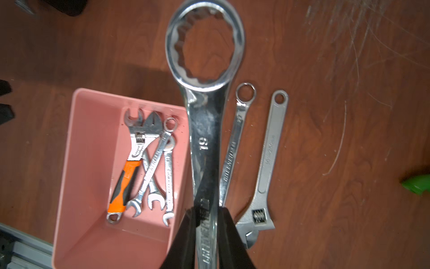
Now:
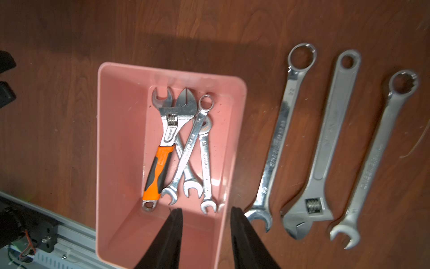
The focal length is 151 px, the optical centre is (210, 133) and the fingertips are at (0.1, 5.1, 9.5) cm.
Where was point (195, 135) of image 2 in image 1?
[160, 151]
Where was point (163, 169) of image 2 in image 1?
[129, 182]
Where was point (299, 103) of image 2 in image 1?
[246, 128]
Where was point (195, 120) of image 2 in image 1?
[160, 138]
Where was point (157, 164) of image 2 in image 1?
[124, 177]
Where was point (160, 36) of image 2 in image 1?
[135, 66]
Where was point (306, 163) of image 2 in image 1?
[253, 178]
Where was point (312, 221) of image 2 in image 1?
[258, 230]
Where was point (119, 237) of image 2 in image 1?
[78, 249]
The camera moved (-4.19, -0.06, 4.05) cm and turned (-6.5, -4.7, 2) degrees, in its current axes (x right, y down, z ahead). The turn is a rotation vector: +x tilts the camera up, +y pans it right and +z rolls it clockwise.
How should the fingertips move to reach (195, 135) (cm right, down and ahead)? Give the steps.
Same point in image 1: (160, 151)
Lens distortion: small
Without the rotation = (160, 151) rotated by (6.5, 4.7, -2) degrees = (174, 135)
Parallax in x = 174 − 195 = -21 px
Pixels from centre = 174 − 210 = -36 px
Depth = (focal length × move right − pixels from centre × move ahead) ÷ parallax = (151 × (-4.19) − (-36) × 4.05) ÷ (-21) = (-632.69 − (-145.8)) ÷ (-21) = -486.89 ÷ (-21) = 23.2 cm
Right of the camera = (x − centre x) × depth ÷ focal length = (195 − 210) × 23.2 ÷ 151 = -2.3 cm
Down from the camera = (y − centre y) × depth ÷ focal length = (135 − 133) × 23.2 ÷ 151 = 0.3 cm
Offset = (right, down, depth) − fingertips = (-2.3, 0.3, 23.2) − (0.1, 5.1, 9.5) = (-2.4, -4.8, 13.7) cm
Between the fingers? no
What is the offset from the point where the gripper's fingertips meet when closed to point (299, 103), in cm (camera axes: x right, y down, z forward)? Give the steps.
Same point in image 1: (246, 128)
Lens distortion: small
Without the rotation = (246, 128) rotated by (6.5, 4.7, -2) degrees = (259, 109)
Parallax in x = 259 − 299 = -40 px
Pixels from centre = 259 − 210 = 49 px
Depth = (focal length × move right − pixels from centre × move ahead) ÷ parallax = (151 × (-4.19) − 49 × 4.05) ÷ (-40) = (-632.69 − 198.45) ÷ (-40) = -831.14 ÷ (-40) = 20.8 cm
Right of the camera ≈ 12.3 cm
Down from the camera ≈ -3.9 cm
Offset = (right, down, depth) − fingertips = (12.3, -3.9, 20.8) − (0.1, 5.1, 9.5) = (12.2, -9.0, 11.3) cm
Between the fingers? no
